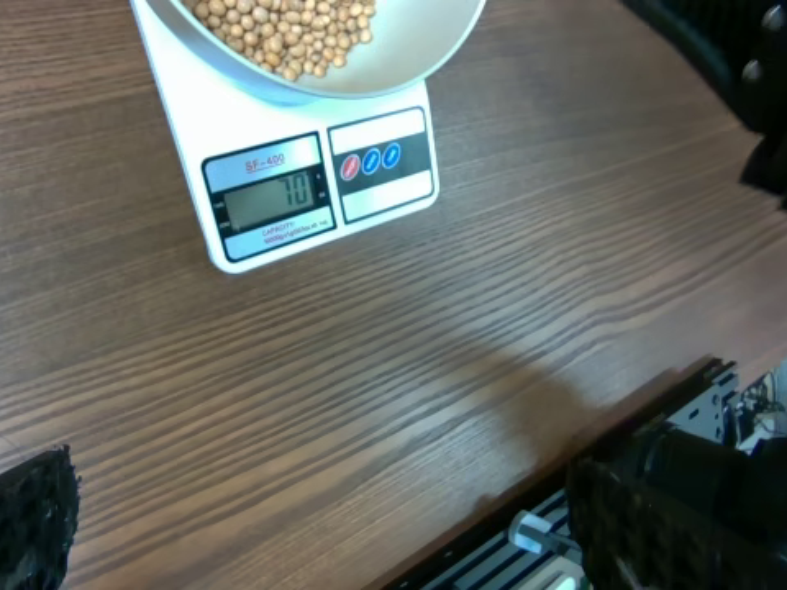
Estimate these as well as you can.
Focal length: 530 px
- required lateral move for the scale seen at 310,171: left
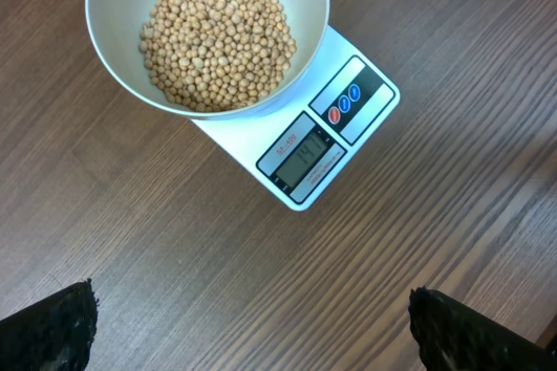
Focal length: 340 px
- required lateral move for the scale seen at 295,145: right
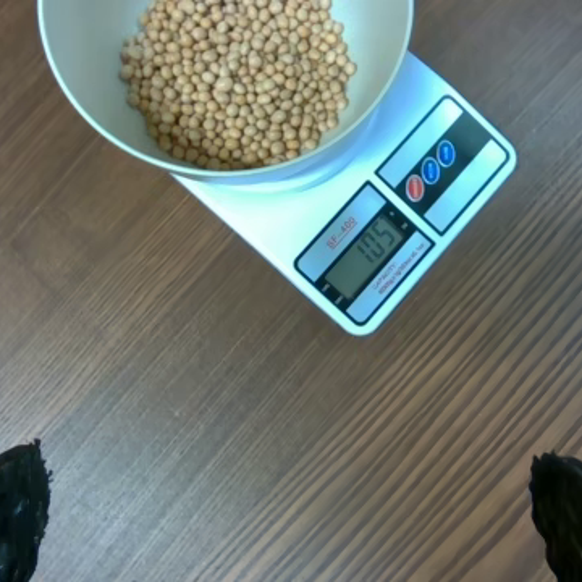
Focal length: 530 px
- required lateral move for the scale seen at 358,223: right
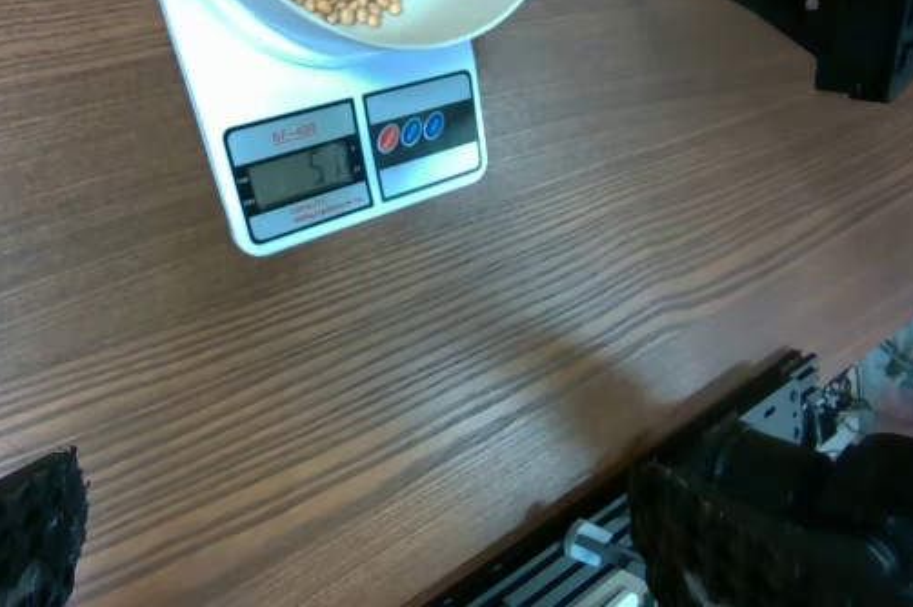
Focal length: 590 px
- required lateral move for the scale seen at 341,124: left
